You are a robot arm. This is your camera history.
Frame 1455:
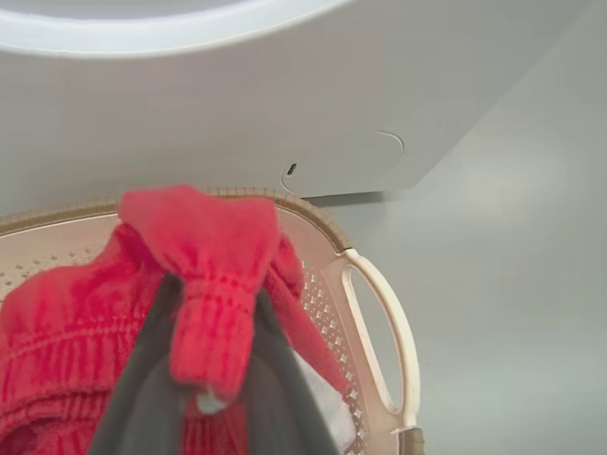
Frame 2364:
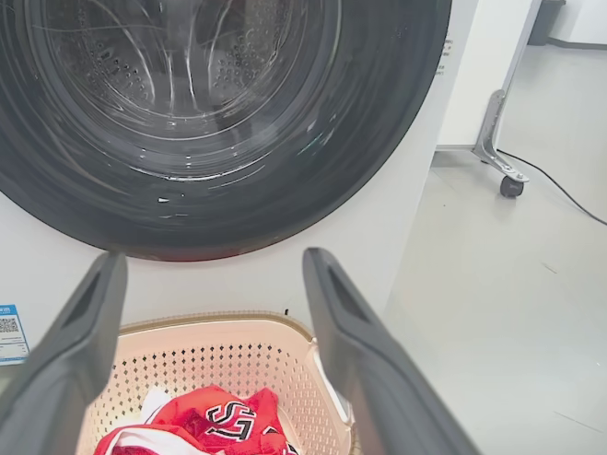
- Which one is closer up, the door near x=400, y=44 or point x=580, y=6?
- The door near x=400, y=44
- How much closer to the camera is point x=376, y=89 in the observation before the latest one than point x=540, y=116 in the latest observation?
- 1.502 m
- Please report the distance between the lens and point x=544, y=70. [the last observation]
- 2.586 m
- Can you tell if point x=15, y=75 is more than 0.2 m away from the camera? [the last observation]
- Yes
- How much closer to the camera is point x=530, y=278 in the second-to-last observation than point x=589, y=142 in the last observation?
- 1.127 m
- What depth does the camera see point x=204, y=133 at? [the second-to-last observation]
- 0.328 m
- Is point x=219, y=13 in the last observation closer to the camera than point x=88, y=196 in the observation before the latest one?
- No
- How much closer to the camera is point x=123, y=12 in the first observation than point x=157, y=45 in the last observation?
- 0.200 m
